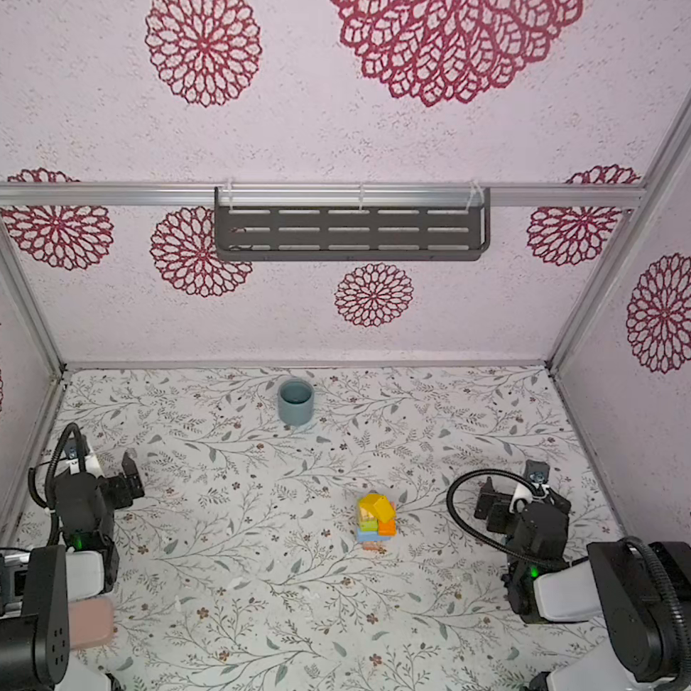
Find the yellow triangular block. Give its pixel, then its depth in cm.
(378, 507), 88.3 cm
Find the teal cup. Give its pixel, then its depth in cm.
(295, 398), 111.6 cm
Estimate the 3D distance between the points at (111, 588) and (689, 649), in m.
0.644
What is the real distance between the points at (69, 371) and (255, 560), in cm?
67.2
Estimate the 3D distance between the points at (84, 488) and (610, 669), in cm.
65.8
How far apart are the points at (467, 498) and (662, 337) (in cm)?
45.0
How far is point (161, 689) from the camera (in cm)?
80.1
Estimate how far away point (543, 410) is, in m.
1.157
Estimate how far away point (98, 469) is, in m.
0.829
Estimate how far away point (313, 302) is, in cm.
116.2
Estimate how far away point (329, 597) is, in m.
0.894
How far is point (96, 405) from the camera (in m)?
1.170
